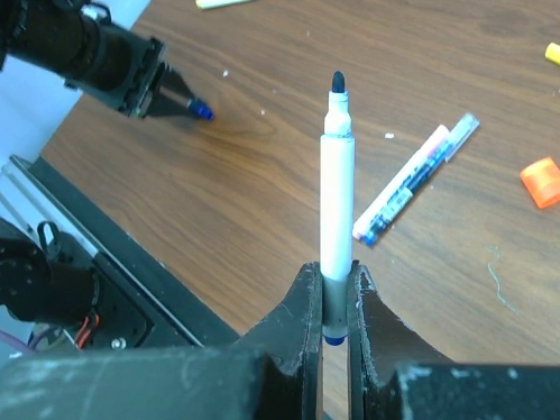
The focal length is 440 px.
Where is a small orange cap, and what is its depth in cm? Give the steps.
Location: (544, 180)
Endpoints: (534, 163), (558, 201)
Apparent span = sqrt((558 - 534)^2 + (201 - 163)^2) = 45 px
Real span: about 3.3 cm
Depth = focal length * real span / apparent span = 440 * 3.3 / 45 = 32.3 cm
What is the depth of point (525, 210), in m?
0.340
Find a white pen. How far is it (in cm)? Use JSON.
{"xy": [337, 140], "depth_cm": 11.5}
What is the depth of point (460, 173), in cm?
37.0
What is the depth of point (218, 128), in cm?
49.3
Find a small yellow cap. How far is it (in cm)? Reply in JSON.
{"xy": [559, 54], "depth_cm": 36.1}
